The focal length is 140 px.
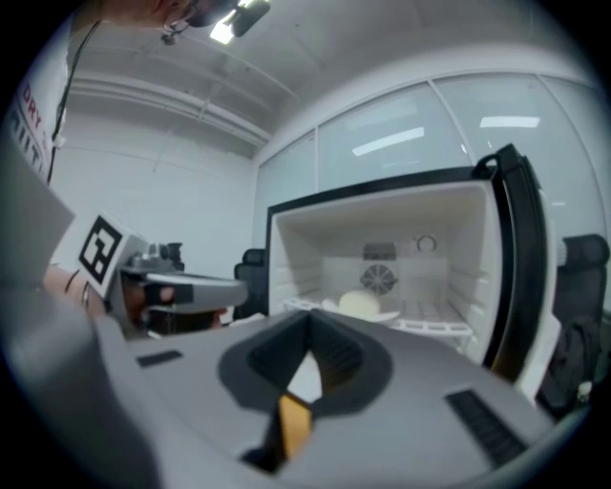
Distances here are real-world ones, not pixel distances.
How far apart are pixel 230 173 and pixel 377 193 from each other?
7.207 feet

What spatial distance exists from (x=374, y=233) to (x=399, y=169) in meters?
0.612

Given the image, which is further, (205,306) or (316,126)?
(316,126)

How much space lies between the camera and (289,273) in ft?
1.108

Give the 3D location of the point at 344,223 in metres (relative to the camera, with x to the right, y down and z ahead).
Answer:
(0.085, -0.041, 0.326)

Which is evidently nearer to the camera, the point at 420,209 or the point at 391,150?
the point at 420,209

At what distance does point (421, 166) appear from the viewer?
1.998 feet

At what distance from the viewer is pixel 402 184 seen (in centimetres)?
16.2

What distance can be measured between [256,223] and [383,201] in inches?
67.08

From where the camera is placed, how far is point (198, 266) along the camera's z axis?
147.5 centimetres

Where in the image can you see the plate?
[384,316]

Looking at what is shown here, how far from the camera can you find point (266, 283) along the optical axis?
30.6 centimetres

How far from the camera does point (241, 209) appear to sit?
1916 millimetres

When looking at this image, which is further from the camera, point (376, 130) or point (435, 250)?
point (376, 130)

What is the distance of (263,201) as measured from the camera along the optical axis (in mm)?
1635

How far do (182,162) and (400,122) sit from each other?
225.0cm

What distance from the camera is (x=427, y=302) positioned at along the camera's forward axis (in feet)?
0.878

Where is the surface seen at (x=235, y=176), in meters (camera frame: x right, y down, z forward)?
(-1.042, -0.944, 1.847)
